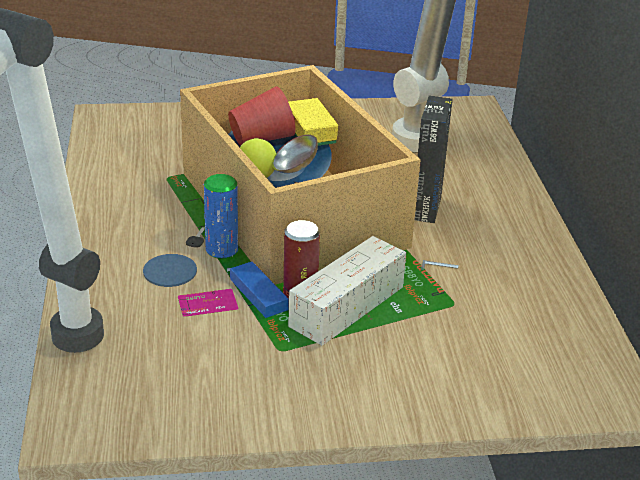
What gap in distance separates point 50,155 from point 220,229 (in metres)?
0.410

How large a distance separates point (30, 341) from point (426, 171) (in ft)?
5.022

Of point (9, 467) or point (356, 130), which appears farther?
point (9, 467)

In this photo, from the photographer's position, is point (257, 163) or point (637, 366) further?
point (257, 163)

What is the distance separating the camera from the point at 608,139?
5.912 ft

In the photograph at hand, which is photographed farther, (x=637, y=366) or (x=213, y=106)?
(x=213, y=106)

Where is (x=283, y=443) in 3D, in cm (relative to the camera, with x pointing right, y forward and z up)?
(-4.8, 141.3, -26.7)

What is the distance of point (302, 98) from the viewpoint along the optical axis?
199.6cm

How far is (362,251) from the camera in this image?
5.466 ft

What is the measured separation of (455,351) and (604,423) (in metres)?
0.237

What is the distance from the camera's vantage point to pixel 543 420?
146.7 cm

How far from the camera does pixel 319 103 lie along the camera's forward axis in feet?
6.292

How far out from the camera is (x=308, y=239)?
5.173 ft

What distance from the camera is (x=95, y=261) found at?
4.929ft

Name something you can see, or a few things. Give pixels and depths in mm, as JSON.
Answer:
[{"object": "can", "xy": [300, 253], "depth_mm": 1587}, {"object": "box", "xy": [346, 290], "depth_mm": 1581}]

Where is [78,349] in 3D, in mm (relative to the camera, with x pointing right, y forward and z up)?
(-345, 1542, -157)

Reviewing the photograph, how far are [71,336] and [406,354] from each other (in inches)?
18.96

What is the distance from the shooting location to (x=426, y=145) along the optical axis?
5.863 ft
